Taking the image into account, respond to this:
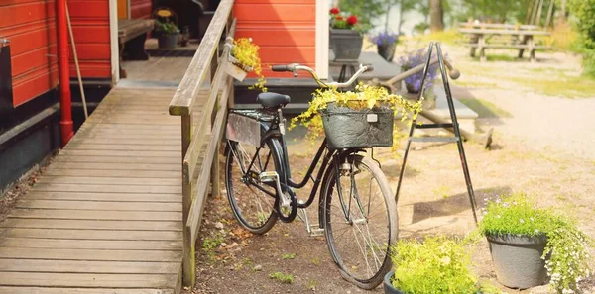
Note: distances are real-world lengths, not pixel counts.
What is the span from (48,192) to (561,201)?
4.23 meters

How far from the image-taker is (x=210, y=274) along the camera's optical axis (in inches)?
221

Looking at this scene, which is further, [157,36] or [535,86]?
[535,86]

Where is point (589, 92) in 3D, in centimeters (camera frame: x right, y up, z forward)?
(470, 88, 1453)

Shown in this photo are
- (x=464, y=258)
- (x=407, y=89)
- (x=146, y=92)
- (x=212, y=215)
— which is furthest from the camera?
(x=407, y=89)

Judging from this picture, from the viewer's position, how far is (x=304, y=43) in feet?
29.9

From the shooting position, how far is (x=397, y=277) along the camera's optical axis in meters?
4.53

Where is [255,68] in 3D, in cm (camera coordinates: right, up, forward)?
(-40, 74, 855)

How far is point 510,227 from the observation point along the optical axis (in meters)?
5.36

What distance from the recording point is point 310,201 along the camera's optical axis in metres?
5.66

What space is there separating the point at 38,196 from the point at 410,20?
34.0 m

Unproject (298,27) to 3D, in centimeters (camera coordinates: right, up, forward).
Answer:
(1, 121, 911)

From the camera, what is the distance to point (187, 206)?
5.11m

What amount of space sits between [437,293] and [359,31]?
7.94 metres

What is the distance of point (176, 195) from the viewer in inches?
244

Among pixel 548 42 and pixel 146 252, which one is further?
pixel 548 42

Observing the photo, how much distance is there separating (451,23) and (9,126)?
32.9 m

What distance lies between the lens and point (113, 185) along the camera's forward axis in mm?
6344

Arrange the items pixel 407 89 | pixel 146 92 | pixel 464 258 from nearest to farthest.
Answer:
pixel 464 258 < pixel 146 92 < pixel 407 89

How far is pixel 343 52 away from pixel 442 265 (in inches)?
302

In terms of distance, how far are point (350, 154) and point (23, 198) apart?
7.45 feet

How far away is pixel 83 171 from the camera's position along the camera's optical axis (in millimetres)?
6539

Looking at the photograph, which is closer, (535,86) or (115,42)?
(115,42)
